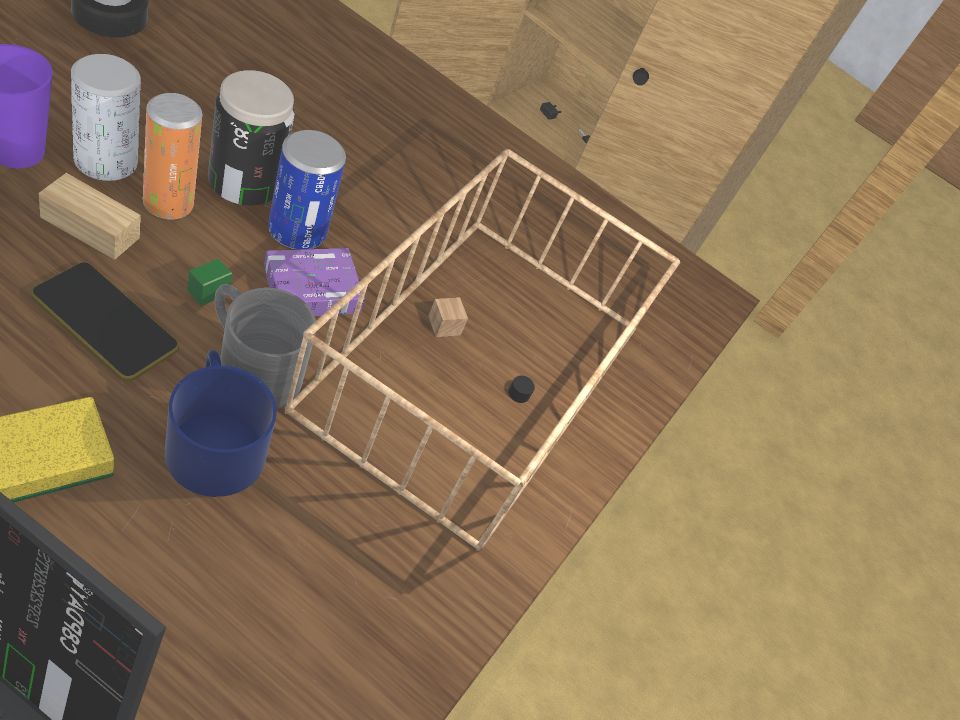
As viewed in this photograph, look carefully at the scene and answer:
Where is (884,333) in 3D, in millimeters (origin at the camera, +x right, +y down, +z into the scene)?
(987, -65, 2348)

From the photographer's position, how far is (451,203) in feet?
3.294

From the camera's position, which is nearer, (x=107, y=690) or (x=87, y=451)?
(x=107, y=690)

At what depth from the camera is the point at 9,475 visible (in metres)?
0.787

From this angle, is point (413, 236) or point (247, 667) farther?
point (413, 236)

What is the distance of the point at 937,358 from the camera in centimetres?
235.1

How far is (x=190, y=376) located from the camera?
84.1 centimetres

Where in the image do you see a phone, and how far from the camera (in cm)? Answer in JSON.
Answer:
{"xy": [105, 321], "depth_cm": 93.0}

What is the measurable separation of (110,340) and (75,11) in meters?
0.502

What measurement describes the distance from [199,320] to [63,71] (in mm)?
397

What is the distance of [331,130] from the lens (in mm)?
1210

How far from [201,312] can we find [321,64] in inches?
18.37

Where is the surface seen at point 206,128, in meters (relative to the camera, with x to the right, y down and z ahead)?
(-0.325, -0.275, 1.145)

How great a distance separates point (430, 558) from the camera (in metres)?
0.888

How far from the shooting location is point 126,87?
3.180 feet

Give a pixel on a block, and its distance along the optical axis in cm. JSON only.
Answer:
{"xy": [89, 215], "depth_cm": 96.9}

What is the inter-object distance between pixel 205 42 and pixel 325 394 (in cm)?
56.0

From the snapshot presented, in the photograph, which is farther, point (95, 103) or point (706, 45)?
point (706, 45)

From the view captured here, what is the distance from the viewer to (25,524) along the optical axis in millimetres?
588
